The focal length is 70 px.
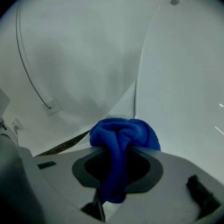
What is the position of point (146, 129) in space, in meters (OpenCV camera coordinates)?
(0.057, 0.030, 0.099)

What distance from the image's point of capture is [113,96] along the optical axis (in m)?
0.605

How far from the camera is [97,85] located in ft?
1.540

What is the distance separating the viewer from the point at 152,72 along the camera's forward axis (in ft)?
0.283

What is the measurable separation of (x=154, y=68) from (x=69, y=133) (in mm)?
662

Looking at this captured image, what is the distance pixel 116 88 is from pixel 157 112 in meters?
0.525

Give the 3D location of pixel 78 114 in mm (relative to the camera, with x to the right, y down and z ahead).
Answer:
(-263, 22, 494)

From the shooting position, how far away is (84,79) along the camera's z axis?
398 millimetres

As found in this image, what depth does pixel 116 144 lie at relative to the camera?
0.088 metres

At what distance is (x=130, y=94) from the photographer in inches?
5.21

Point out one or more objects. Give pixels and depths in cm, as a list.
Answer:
- cloth [123,131]: 9.7 cm

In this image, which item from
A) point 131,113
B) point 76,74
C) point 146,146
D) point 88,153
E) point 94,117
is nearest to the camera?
point 88,153

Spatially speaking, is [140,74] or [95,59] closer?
[140,74]

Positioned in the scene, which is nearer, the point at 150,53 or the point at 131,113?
the point at 150,53

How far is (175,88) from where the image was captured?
0.223ft

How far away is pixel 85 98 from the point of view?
0.467m

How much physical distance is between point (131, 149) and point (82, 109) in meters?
0.491

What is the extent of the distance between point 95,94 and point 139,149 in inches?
19.22
